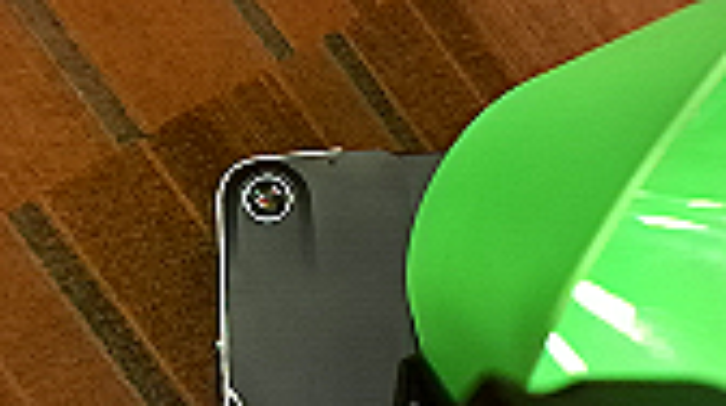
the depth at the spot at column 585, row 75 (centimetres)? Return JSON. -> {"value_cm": 10.8}
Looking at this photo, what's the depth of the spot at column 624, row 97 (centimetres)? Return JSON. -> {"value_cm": 9.0}
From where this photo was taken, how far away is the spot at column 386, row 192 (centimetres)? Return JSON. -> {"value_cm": 45.7}
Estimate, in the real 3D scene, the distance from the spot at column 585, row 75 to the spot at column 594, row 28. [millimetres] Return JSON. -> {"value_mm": 1133}
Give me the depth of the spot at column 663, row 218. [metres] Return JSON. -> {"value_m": 0.168}
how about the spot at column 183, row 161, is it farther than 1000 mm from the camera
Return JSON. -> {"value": false}
